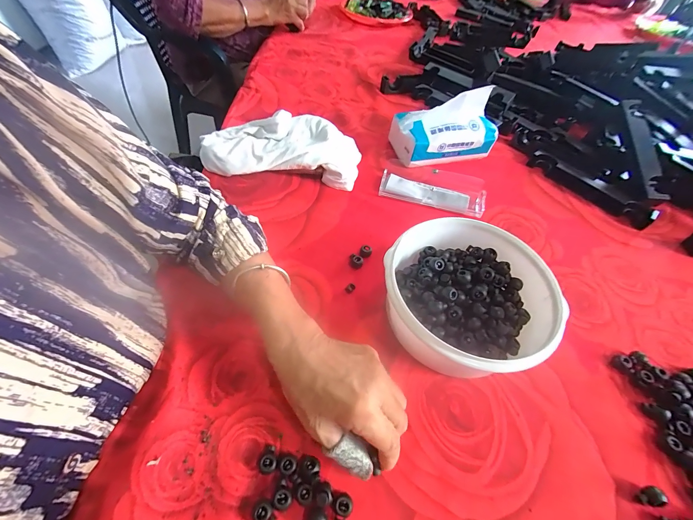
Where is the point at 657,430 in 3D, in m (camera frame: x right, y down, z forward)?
(0.290, 0.159, 0.275)

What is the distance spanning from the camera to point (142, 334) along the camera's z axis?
24.9 centimetres

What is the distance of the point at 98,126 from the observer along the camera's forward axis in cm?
18.7

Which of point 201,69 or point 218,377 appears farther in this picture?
point 201,69

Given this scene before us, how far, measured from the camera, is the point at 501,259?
326mm

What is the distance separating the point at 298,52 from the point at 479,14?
0.670 m

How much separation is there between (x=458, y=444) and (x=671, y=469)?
188mm

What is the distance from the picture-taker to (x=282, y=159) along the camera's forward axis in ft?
1.415

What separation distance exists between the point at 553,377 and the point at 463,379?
0.095 m

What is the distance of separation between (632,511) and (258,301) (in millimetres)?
353

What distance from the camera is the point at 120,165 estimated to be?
204 millimetres

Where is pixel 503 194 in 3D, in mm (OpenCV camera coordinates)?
(251, -104, 470)

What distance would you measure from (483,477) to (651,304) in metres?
0.312

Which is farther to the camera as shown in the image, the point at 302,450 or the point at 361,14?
the point at 361,14

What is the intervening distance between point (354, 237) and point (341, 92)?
0.411 metres

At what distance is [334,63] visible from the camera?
2.323ft

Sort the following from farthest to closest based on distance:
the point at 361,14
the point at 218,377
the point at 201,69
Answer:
the point at 361,14 → the point at 201,69 → the point at 218,377

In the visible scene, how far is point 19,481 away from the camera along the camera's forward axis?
16.4 cm

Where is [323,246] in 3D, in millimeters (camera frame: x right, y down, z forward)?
(-30, -17, 386)

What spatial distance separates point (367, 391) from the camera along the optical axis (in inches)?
8.33

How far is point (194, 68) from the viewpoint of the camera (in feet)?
2.639

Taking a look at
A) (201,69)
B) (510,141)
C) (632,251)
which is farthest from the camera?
(201,69)

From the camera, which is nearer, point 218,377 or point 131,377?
point 131,377
